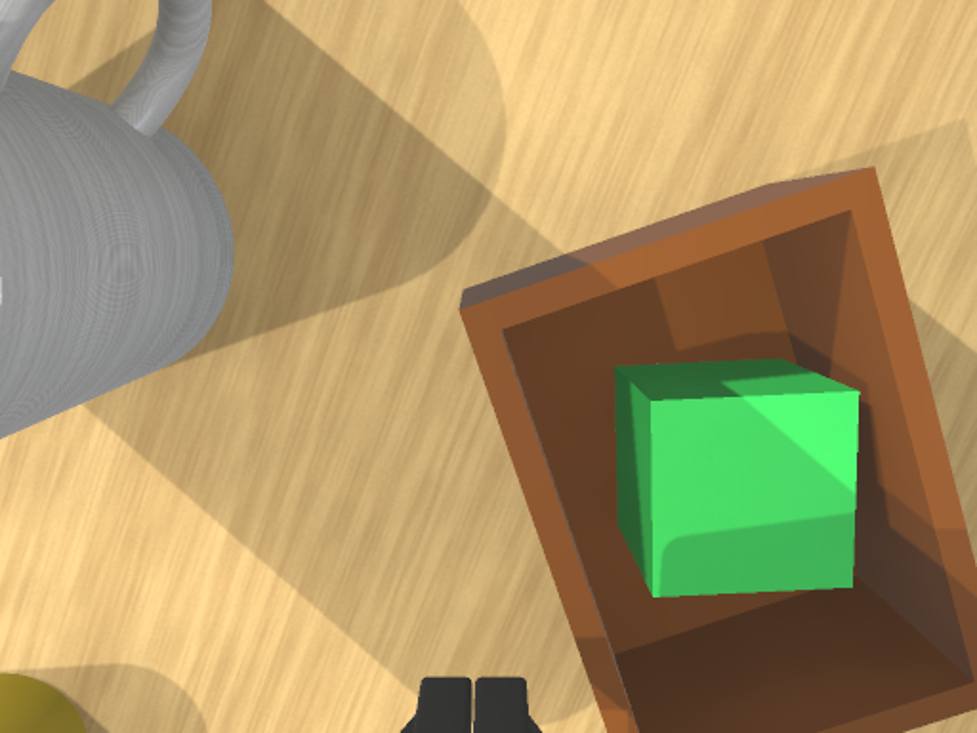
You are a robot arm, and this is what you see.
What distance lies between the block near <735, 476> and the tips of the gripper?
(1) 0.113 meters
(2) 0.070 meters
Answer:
2
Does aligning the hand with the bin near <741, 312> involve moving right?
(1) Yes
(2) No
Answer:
1
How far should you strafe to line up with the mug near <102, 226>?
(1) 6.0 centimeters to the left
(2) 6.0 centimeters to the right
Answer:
1
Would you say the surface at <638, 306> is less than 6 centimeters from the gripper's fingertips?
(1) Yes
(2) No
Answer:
2
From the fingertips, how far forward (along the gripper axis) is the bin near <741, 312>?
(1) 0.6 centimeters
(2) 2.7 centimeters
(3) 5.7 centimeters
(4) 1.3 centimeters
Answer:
3
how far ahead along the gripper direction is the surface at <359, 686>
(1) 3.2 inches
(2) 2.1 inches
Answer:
2
